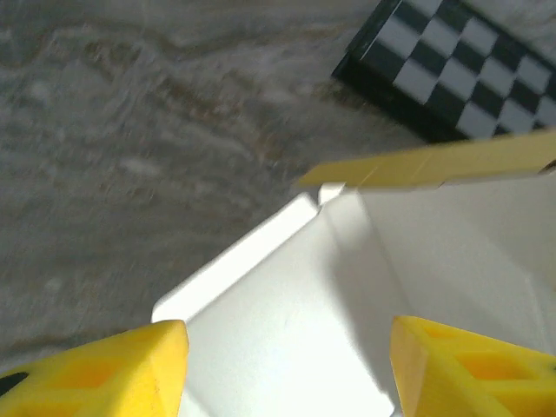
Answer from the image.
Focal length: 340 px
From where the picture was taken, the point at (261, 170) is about 12.8 in away.
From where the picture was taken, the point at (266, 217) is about 12.4 in away.
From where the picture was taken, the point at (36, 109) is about 11.5 in away.
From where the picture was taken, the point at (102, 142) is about 11.7 in away.
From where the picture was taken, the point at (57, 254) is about 10.4 in away.
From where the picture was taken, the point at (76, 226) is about 10.7 in away.
